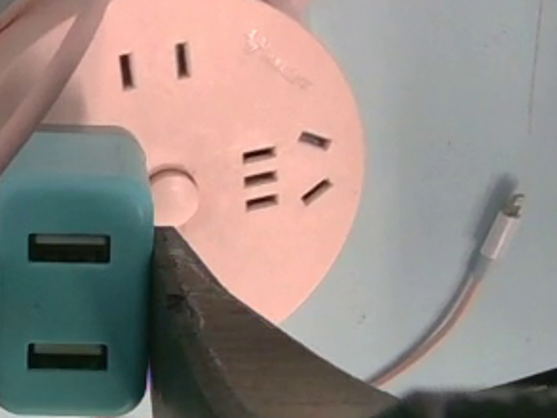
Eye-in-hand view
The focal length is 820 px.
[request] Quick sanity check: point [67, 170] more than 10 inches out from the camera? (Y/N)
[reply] N
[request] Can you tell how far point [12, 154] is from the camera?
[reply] about 5.1 inches
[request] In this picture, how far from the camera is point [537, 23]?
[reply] about 9.8 inches
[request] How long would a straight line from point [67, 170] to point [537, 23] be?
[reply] about 6.6 inches
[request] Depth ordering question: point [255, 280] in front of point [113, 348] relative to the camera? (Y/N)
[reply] N
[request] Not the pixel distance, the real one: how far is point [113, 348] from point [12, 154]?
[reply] about 1.4 inches
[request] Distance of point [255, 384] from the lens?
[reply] about 3.3 inches
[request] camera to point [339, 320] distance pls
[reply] about 10.6 inches
